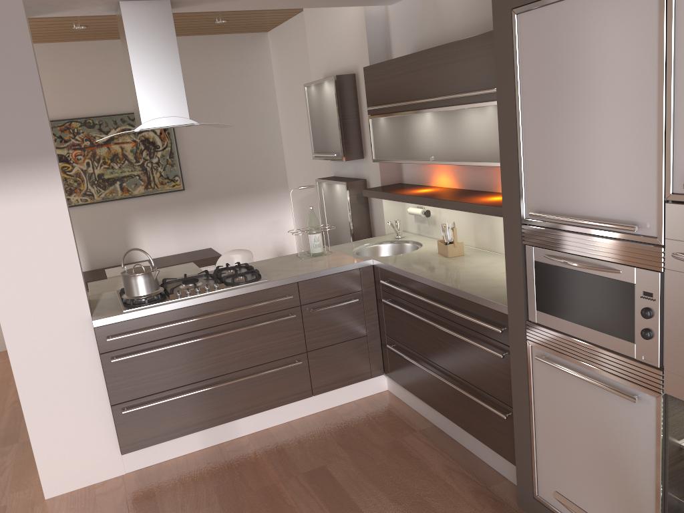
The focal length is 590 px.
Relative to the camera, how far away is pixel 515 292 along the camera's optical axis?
2350mm

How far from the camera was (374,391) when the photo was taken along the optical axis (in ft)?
12.5

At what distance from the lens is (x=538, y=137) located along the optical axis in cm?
208

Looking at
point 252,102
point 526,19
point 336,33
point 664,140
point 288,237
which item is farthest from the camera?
point 288,237

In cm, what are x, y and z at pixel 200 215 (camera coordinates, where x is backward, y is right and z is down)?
(-610, -146, -42)

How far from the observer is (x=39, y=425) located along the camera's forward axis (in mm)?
3012

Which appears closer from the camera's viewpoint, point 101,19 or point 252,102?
point 101,19

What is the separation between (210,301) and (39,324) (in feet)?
2.75

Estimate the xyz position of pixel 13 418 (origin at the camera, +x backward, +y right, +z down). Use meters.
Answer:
(-4.08, -2.26, 1.12)

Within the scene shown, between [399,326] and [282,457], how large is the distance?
967 millimetres

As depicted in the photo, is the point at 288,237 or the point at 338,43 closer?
the point at 338,43

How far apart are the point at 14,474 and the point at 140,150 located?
10.8 ft

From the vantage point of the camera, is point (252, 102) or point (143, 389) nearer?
point (143, 389)

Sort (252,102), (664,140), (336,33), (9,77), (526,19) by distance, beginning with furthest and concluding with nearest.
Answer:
(252,102), (336,33), (9,77), (526,19), (664,140)

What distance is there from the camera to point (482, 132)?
2.80 m

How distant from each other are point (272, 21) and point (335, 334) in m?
3.34

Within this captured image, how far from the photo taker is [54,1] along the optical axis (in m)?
2.79

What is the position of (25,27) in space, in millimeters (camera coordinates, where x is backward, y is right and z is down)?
(-2714, -1449, -1048)

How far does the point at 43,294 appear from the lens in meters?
2.92

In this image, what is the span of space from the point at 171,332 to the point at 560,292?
1985mm

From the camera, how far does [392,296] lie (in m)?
3.43

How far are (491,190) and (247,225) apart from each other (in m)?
3.54

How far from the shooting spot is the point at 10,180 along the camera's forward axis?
2786 millimetres
